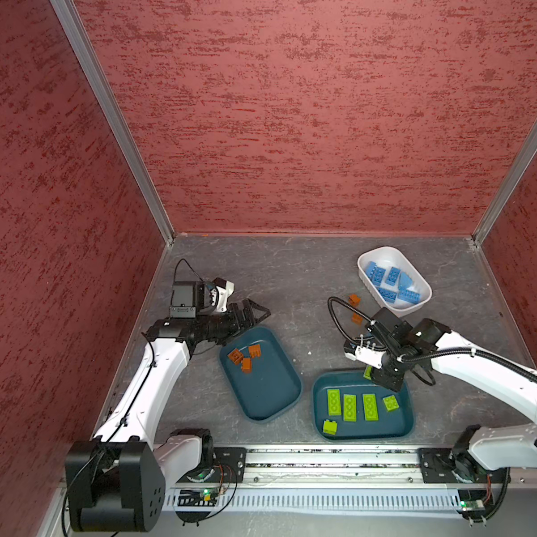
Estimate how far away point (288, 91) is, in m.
0.868
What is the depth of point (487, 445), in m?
0.602
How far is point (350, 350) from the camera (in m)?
0.746
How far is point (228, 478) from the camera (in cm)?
72.5
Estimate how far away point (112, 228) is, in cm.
92.5
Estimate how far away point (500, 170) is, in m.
1.069
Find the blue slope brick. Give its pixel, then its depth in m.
(404, 281), 1.098 m
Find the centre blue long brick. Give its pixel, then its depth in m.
(391, 278), 1.098 m
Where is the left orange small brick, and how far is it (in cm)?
(237, 357), 90.4 cm
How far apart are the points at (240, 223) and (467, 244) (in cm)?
88.3
